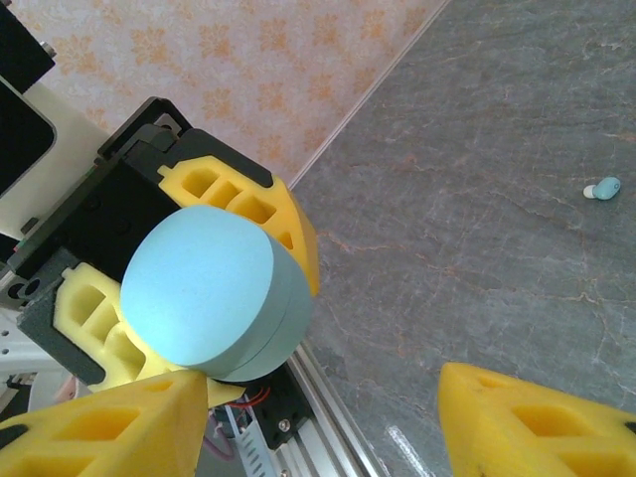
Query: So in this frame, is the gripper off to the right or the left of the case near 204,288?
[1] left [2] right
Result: [2]
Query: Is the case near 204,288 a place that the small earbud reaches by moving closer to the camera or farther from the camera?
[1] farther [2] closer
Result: [2]
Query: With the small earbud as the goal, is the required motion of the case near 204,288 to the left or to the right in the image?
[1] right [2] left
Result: [1]
